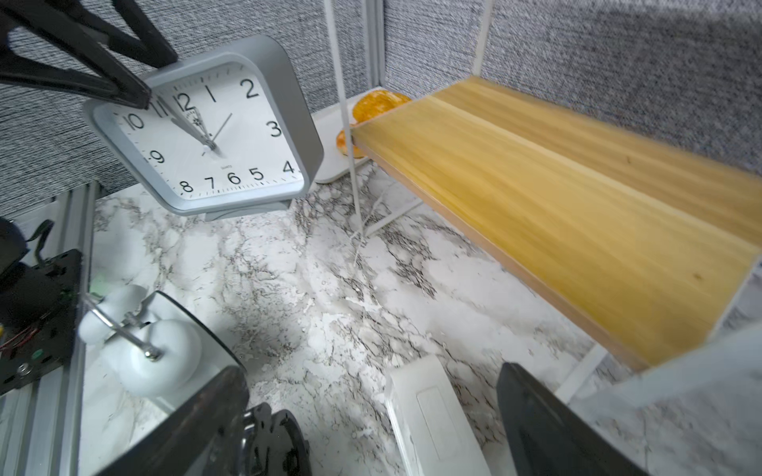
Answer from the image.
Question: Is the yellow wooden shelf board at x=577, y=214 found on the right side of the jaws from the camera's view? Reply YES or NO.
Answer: YES

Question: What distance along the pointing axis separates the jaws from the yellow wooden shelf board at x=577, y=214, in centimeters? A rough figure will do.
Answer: Approximately 11 cm.

